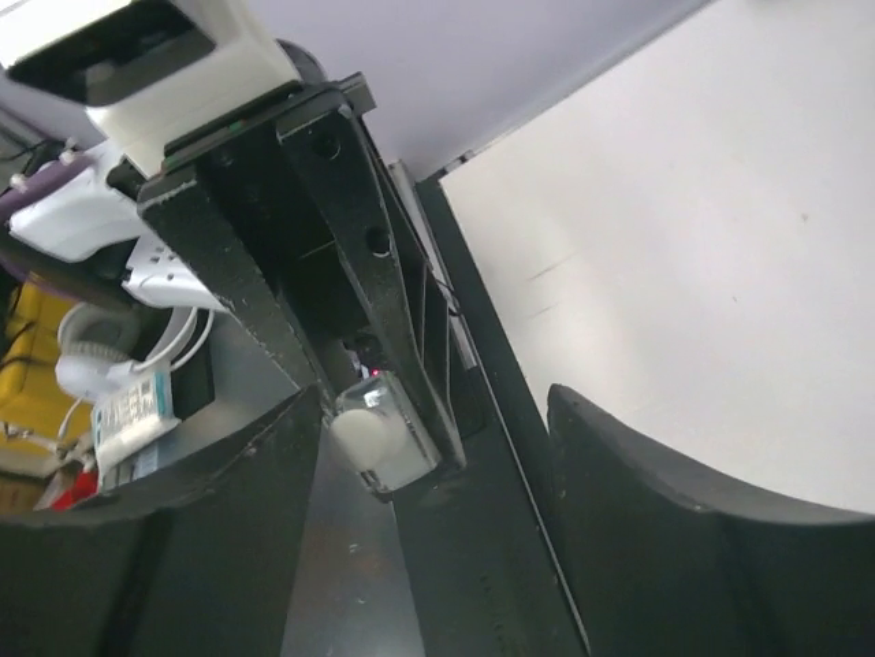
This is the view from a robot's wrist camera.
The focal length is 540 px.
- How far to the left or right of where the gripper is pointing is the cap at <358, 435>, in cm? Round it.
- 2cm to the left, more or less.
